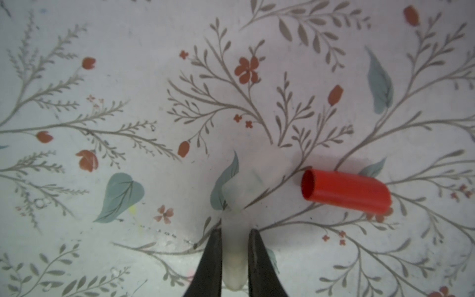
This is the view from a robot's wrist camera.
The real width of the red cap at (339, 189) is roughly 16 millimeters.
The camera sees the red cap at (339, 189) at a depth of 81 millimeters.
